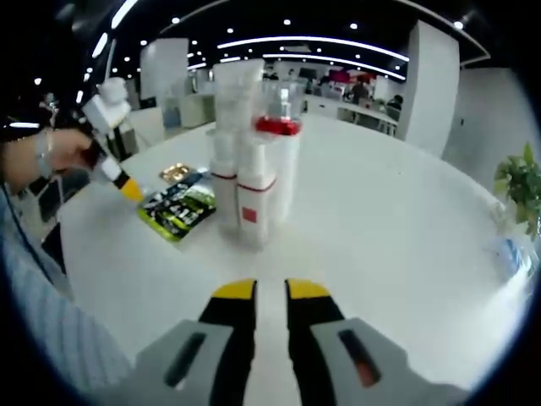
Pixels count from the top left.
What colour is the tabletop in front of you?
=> White
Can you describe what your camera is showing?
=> A white table in a bright office holds a group of bottles and some small packets, while a person on the left holds a device with a yellow tip near a dark sachet.
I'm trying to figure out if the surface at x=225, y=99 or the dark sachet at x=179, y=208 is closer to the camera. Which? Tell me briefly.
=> the surface at x=225, y=99
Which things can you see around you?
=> Bottles, a dark sachet, a gold-coloured packet, a plant, a table, a person's arm and a hand-held gripper
